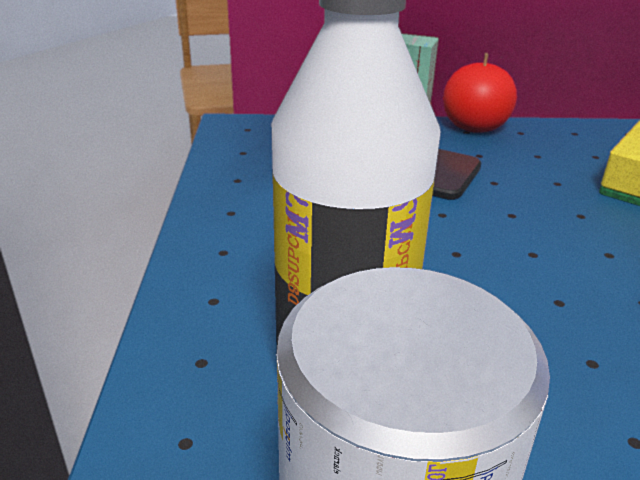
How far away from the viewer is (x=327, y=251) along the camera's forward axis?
237 millimetres

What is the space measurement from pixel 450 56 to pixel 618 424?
72.1cm

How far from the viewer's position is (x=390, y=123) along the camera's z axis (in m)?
0.216

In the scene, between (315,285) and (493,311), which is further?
(315,285)

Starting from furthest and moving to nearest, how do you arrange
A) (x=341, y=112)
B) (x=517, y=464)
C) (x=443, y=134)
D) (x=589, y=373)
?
(x=443, y=134), (x=589, y=373), (x=341, y=112), (x=517, y=464)

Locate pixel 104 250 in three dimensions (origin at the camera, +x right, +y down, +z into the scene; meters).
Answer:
(-0.706, 0.034, 2.059)

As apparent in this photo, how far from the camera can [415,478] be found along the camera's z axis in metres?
0.147

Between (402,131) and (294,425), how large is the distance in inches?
4.25

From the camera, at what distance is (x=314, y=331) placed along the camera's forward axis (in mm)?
173

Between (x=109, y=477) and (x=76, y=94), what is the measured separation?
3346 millimetres

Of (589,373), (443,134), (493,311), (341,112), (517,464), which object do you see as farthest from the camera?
(443,134)

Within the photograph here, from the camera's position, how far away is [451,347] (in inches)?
6.65

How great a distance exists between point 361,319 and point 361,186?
0.059 meters

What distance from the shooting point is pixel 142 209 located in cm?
228.8

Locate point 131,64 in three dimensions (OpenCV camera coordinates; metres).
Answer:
(-1.113, -1.036, 3.713)

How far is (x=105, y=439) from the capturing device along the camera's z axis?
0.276m

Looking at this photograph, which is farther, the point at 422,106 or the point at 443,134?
the point at 443,134

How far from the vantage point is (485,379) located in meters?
0.159

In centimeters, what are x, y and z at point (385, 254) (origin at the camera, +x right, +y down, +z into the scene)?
(2.5, 0.6, 23.9)

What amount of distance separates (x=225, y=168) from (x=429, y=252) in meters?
0.187

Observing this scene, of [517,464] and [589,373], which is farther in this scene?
[589,373]

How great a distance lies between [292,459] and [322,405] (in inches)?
1.14

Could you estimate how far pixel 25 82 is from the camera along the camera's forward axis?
3410 mm
